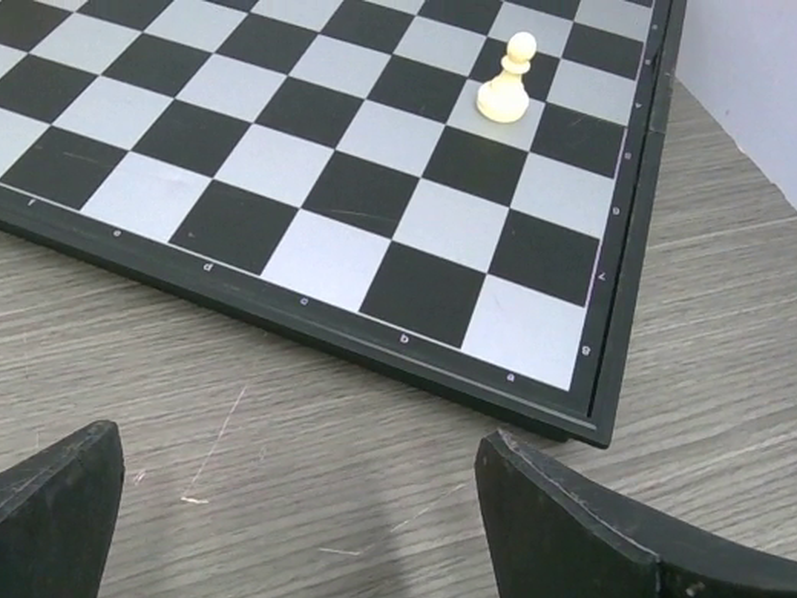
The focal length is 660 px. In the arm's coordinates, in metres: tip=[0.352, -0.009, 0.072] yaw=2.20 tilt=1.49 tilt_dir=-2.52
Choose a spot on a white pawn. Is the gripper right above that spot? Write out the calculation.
White pawn: at (503, 95)
Where the gripper would land: (292, 541)
Offset right in the picture ≈ 0.085 m
Offset up in the picture ≈ 0.179 m
Picture right, in the arm's axes = (cos(yaw), sin(yaw)) = (cos(2.20), sin(2.20)) = (-0.589, 0.808)
Picture up, in the arm's axes = (-sin(yaw), cos(yaw)) = (-0.808, -0.589)
Move = offset right × picture right + offset up × picture up = 0.085 × (-0.589, 0.808) + 0.179 × (-0.808, -0.589) = (-0.195, -0.037) m
Target = tip + move = (0.352, -0.009) + (-0.195, -0.037) = (0.157, -0.046) m
Distance to move = √((-0.195)² + (-0.037)²) = 0.198 m
Lined up (within 0.02 m)? 0.198 ≥ 0.02, so no
